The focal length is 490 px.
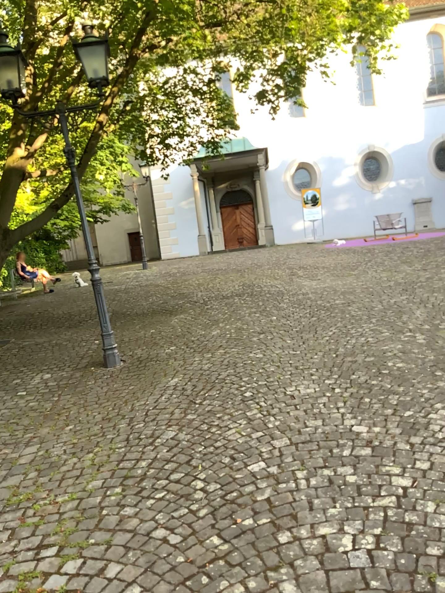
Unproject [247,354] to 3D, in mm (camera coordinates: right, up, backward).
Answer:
(270, -657, -4992)

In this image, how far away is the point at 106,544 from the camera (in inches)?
86.1

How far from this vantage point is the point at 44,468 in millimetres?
3102

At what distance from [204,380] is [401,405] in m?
1.84

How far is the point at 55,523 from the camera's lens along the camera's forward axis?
2430mm

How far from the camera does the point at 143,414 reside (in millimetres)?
3803

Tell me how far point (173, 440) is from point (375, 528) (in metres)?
1.53

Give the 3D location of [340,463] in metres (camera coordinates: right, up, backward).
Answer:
(0.62, -0.89, -2.53)

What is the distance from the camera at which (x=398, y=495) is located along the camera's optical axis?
7.13 feet

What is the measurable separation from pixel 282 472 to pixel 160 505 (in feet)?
2.12

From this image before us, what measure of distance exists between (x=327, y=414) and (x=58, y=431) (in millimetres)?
2035

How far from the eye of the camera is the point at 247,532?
2.10 meters

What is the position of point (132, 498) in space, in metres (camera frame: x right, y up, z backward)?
(-0.46, -1.08, -2.54)

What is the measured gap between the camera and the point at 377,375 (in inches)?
148

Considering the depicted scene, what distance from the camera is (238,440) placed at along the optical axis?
304cm

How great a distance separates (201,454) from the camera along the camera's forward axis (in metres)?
2.93
